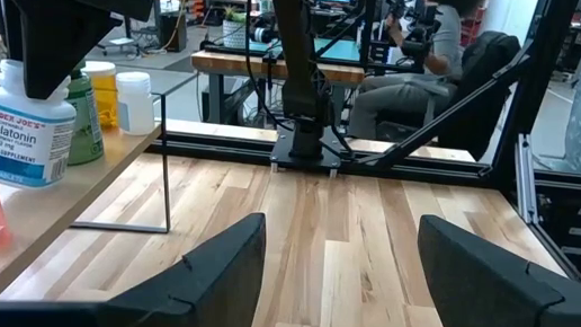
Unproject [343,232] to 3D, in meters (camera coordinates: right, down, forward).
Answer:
(0.078, 0.100, 0.522)

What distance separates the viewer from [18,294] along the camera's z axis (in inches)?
15.58

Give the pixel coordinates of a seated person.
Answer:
(447, 33)

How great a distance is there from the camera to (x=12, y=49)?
0.274m

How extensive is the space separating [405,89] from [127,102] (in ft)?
4.306

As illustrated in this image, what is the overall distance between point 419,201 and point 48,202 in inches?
20.67

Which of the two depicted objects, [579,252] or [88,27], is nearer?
[88,27]

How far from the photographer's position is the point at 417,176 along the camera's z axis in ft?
2.237

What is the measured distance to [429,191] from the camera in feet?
2.146

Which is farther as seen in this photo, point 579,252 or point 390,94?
point 390,94

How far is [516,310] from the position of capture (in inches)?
2.39

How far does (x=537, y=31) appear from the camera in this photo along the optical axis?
54.8cm

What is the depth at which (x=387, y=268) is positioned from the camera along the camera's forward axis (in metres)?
0.458

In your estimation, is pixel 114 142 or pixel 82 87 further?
pixel 114 142

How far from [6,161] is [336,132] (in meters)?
0.525

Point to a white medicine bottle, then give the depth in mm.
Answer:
(23,132), 263 mm

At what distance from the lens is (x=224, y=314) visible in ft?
0.233

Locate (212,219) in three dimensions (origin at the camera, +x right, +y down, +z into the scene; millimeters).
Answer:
(-112, 81, 539)

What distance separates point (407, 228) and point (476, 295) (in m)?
0.495
